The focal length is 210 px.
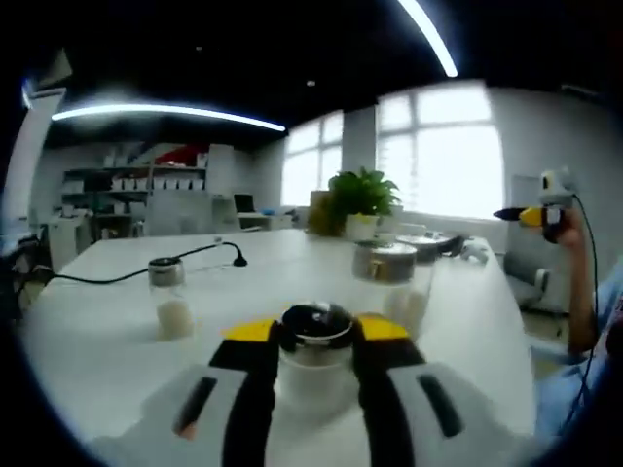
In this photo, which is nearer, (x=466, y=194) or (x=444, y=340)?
(x=444, y=340)

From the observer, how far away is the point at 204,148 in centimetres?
428.6

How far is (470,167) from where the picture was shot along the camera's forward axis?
1745 millimetres

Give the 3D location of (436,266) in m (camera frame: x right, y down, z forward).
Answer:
(0.377, 0.111, 0.557)

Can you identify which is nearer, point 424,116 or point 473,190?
point 473,190

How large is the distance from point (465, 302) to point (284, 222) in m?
3.193

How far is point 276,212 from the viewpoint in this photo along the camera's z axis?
452.5cm

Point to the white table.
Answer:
(106, 331)

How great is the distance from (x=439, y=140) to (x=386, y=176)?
89.4 cm

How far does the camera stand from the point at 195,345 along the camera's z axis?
0.167 metres

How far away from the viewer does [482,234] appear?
1.680m

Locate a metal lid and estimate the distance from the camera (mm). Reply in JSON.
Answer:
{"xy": [387, 271], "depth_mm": 143}

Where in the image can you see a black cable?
[124,279]

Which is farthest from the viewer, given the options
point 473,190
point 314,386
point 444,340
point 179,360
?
point 473,190

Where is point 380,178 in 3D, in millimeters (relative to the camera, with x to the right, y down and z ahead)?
(312, -260, 952)

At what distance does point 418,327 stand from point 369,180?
0.853m

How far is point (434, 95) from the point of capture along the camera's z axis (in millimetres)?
1896

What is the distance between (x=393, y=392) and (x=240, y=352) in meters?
0.063

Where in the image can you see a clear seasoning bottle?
(316, 362)

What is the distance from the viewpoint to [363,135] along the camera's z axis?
109.81 inches

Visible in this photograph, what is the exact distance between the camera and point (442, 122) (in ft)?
6.272
